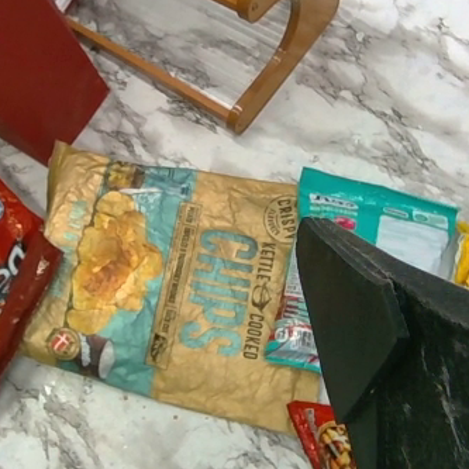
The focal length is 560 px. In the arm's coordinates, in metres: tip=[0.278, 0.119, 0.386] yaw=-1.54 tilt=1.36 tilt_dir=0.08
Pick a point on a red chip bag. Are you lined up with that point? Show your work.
Red chip bag: at (19, 262)
Spot straight below the gripper: (247, 373)
Offset right in the image ≈ -0.208 m
Offset up in the image ≈ 0.105 m
Image right, in the arm's axes = (cos(yaw), sin(yaw)) = (cos(-1.54), sin(-1.54)) = (0.031, -1.000)
Image up, in the arm's axes = (-sin(yaw), cos(yaw)) = (1.000, 0.031)
Move = offset right · image right + offset up · image up = -0.208 · (0.031, -1.000) + 0.105 · (1.000, 0.031) = (0.099, 0.211) m
Goal = tip + move = (0.278, 0.119) + (0.099, 0.211) = (0.377, 0.330) m
Distance to move = √(0.099² + 0.211²) = 0.233 m
Lined up (within 0.02 m)? 0.233 ≥ 0.02, so no
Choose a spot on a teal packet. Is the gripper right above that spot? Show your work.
Teal packet: at (410, 227)
Spot straight below the gripper: (247, 373)
Offset right in the image ≈ 0.149 m
Offset up in the image ≈ 0.107 m
Image right, in the arm's axes = (cos(yaw), sin(yaw)) = (cos(-1.54), sin(-1.54)) = (0.031, -1.000)
Image up, in the arm's axes = (-sin(yaw), cos(yaw)) = (1.000, 0.031)
Move = offset right · image right + offset up · image up = 0.149 · (0.031, -1.000) + 0.107 · (1.000, 0.031) = (0.112, -0.146) m
Goal = tip + move = (0.278, 0.119) + (0.112, -0.146) = (0.390, -0.027) m
Distance to move = √(0.112² + (-0.146)²) = 0.184 m
Lined up (within 0.02 m)? 0.184 ≥ 0.02, so no
